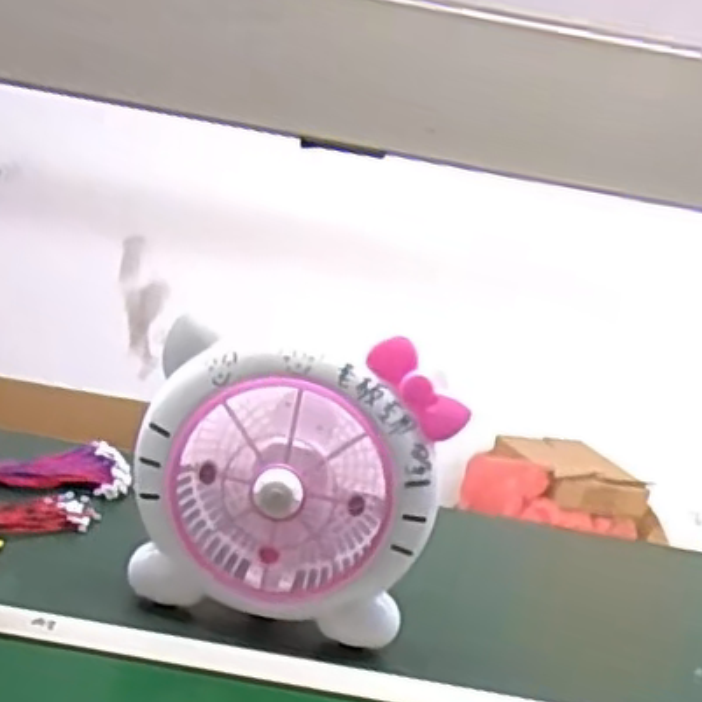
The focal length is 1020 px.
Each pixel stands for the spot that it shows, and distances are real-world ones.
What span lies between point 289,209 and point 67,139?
524 mm

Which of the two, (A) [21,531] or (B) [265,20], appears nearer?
(B) [265,20]

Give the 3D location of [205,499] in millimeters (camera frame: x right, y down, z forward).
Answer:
(-134, 137, 919)

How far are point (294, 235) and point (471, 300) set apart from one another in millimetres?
480

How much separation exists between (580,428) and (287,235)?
2.925ft

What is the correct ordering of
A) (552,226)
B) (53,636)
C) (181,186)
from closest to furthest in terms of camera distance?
(53,636)
(181,186)
(552,226)

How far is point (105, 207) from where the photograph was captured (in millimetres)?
2198

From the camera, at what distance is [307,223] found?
2396 mm

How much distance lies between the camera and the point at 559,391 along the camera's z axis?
2616 millimetres

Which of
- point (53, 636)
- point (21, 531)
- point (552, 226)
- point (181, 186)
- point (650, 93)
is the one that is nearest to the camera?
point (650, 93)

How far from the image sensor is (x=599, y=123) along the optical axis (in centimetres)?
28.5

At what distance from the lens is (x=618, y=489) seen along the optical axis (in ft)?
6.863

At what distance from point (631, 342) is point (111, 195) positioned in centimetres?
132.2

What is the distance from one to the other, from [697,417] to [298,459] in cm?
201.0

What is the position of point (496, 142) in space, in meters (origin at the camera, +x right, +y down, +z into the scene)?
(0.039, -0.055, 0.289)

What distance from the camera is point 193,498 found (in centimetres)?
91.2

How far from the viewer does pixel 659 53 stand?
28.3cm

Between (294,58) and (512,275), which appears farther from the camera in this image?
(512,275)

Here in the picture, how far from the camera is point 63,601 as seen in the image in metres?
0.864

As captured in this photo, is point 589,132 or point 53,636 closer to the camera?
point 589,132

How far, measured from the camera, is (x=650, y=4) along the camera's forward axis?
11.07 inches

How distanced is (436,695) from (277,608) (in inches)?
6.42

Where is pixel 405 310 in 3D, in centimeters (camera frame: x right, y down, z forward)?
(12.9, -9.1, 253.2)
